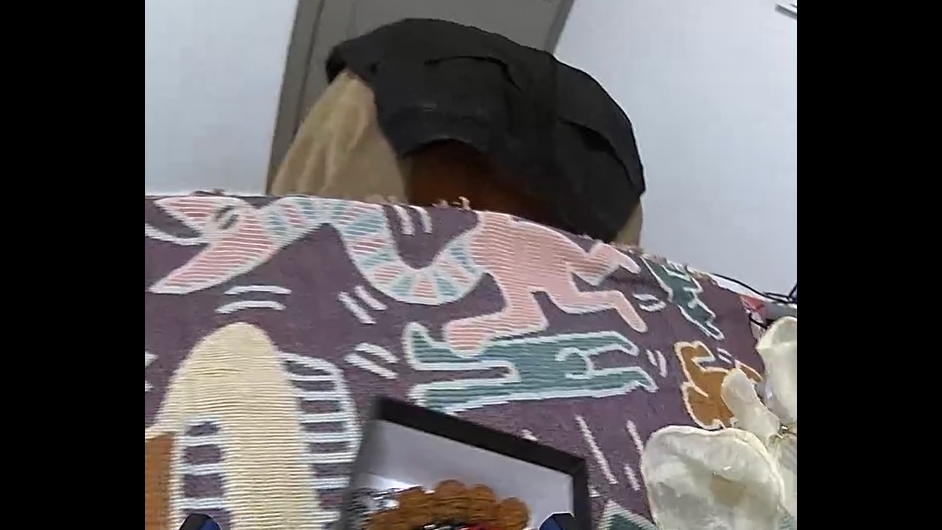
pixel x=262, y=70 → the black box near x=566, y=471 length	153.5 cm
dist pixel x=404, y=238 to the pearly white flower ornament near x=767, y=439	31.8 cm
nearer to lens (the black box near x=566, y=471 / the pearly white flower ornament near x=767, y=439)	the pearly white flower ornament
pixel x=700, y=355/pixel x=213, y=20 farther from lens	pixel x=213, y=20
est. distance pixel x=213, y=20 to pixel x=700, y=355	147.9 cm
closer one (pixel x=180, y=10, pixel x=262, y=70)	pixel x=180, y=10
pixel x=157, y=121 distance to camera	131.6 cm
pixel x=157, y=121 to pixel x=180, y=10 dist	37.9 cm
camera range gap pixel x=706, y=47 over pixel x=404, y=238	73.1 cm
